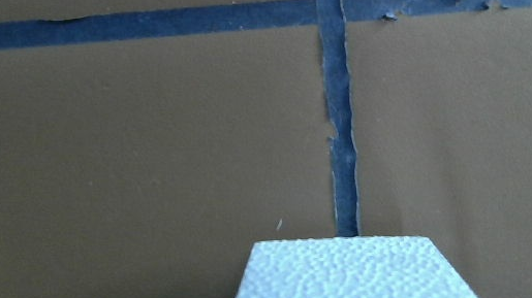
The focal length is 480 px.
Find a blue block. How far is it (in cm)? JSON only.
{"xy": [387, 290], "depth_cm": 11.7}
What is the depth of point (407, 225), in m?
0.177
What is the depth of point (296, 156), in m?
0.175
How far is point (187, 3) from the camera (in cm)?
17.3
